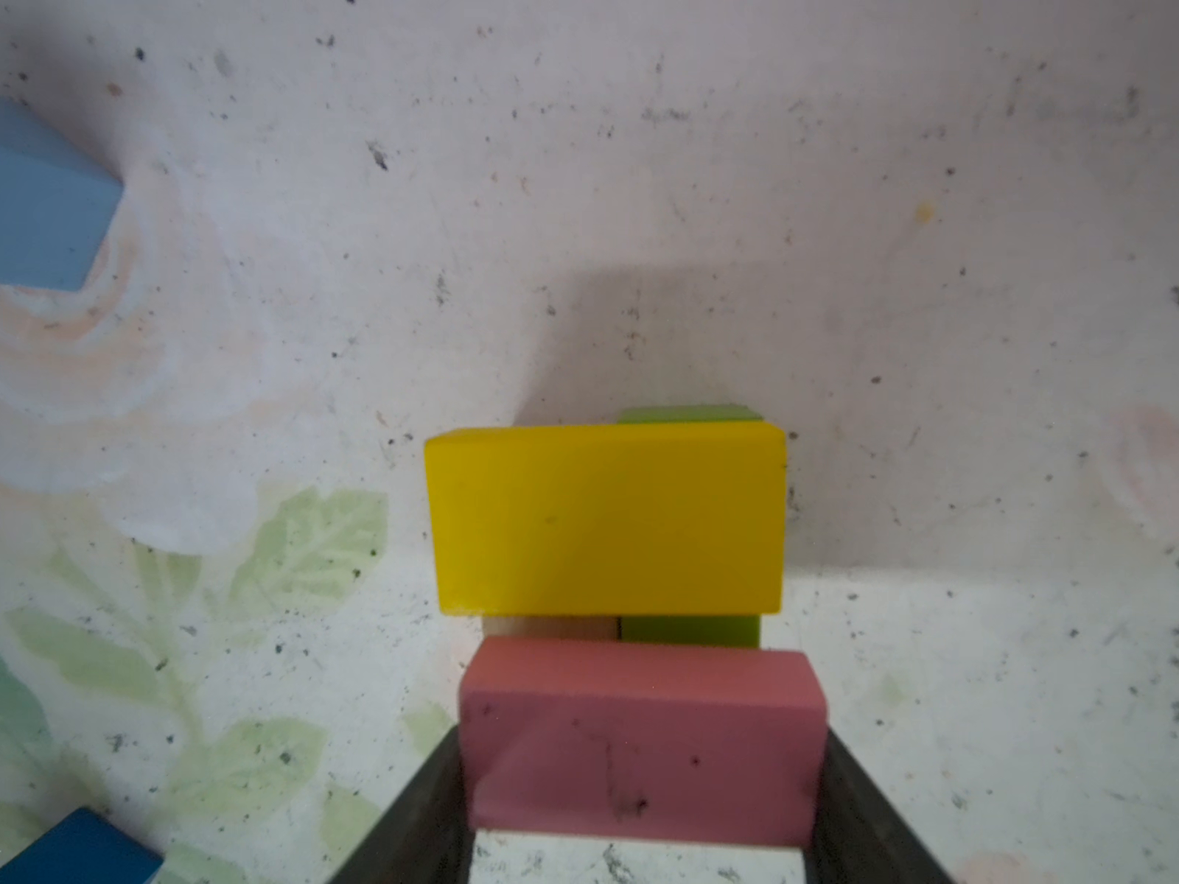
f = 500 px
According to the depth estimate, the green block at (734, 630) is 9.4 cm from the camera.
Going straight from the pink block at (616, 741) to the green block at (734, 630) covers 2.8 cm.
